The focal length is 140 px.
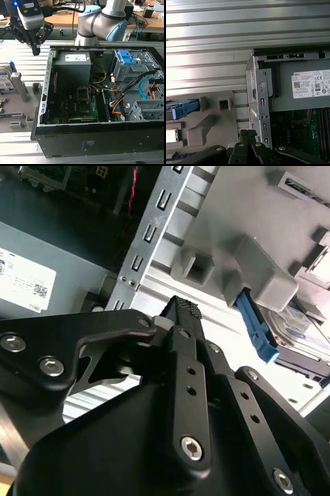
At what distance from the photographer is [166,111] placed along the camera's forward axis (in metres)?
0.210

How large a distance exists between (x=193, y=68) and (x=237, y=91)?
138 millimetres

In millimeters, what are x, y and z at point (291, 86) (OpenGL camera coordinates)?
(70, -8, -227)

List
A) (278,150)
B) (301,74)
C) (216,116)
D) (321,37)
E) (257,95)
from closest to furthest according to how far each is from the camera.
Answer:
1. (278,150)
2. (257,95)
3. (301,74)
4. (216,116)
5. (321,37)

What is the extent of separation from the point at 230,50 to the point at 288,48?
202mm

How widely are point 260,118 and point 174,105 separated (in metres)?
0.150

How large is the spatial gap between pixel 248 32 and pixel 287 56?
207 millimetres

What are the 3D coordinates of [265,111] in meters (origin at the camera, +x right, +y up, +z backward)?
(0.026, -0.045, -0.208)

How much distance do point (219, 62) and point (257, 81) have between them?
0.201 m

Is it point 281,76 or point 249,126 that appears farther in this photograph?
point 249,126

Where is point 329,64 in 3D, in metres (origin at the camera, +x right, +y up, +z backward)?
(0.135, 0.029, -0.234)

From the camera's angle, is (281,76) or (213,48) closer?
(281,76)

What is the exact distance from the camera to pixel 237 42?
1.263 feet

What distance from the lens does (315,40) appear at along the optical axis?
40.7 cm

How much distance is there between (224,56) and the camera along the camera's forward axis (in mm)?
379

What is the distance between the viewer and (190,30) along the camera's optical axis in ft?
1.232

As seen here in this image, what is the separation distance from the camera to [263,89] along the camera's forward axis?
210mm

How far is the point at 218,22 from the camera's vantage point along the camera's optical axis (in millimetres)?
384

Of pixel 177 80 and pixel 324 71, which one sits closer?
pixel 324 71

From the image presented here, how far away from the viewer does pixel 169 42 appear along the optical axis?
1.210 feet

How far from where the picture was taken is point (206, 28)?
14.95 inches

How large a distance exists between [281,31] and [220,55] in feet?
0.620

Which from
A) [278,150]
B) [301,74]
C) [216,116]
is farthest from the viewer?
[216,116]
